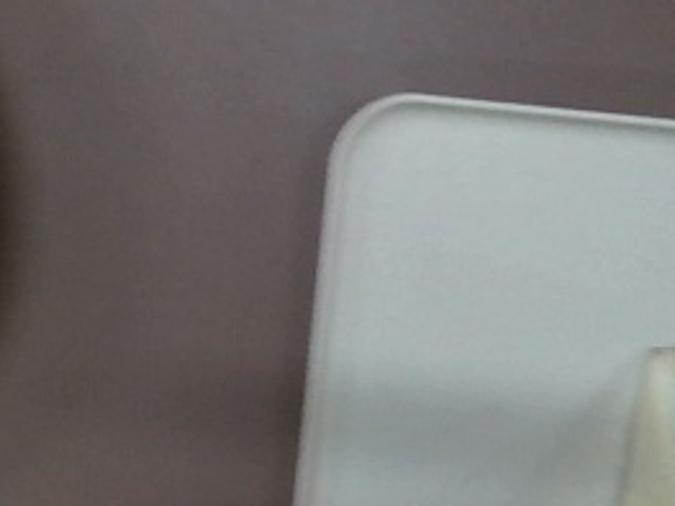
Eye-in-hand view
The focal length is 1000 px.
Query: So how far away from us is the tray at pixel [491, 358] in this picture?
Result: Its depth is about 453 mm.
Query: Where along the depth axis is the spot at [255, 481], counting from the camera?
Result: Around 464 mm.
Query: What depth does the camera see the spot at [91, 21] at?
Result: Maybe 451 mm.
Query: If I drew a straight line from the tray at pixel [491, 358] to the spot at [606, 242], how long would it be?
Result: 71 mm or so.
Query: How distant is the spot at [476, 473] from the spot at [630, 132]?
Result: Just about 165 mm.
Query: What depth would a depth sensor at the camera report for the spot at [630, 132]?
Result: That's 442 mm.
Query: Estimate depth: the spot at [476, 473].
Result: About 457 mm from the camera.
